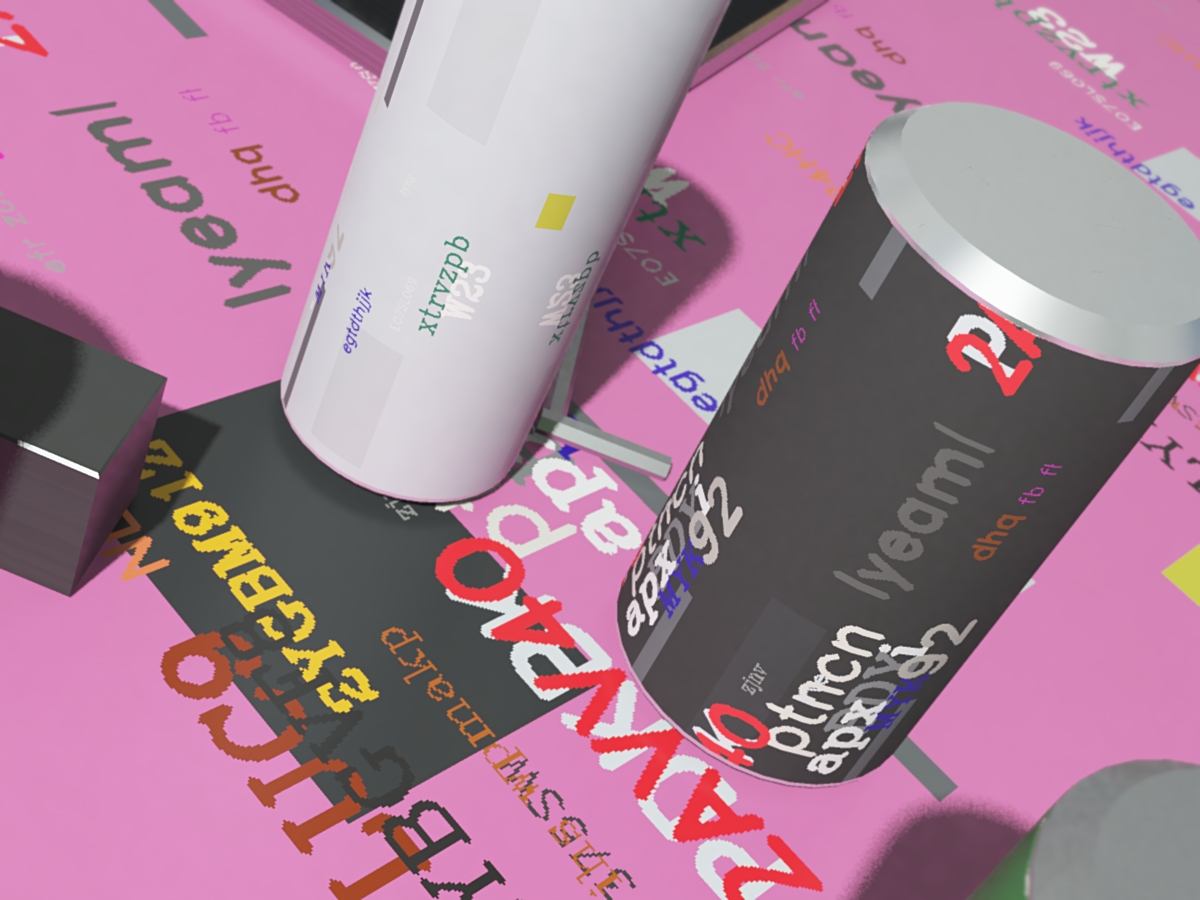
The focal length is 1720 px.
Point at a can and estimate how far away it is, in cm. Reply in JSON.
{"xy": [908, 439], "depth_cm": 27.8}
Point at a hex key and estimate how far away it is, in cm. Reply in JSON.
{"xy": [587, 434], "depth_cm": 38.6}
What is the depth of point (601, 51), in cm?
28.4
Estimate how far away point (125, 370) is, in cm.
30.8
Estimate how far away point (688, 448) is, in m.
0.40
